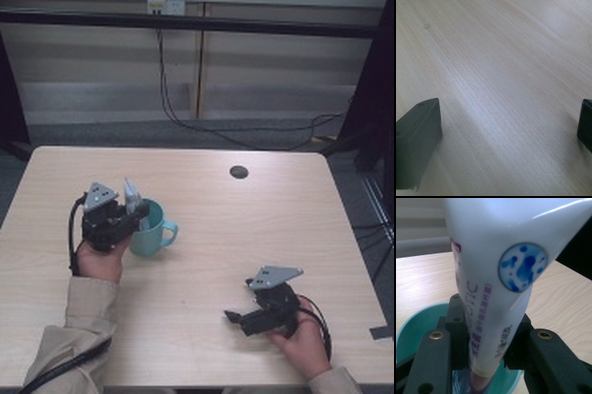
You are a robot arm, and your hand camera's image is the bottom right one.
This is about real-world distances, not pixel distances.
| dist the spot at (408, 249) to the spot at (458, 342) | 1744 mm |
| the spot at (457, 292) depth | 329 mm |
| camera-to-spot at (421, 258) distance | 390 mm |
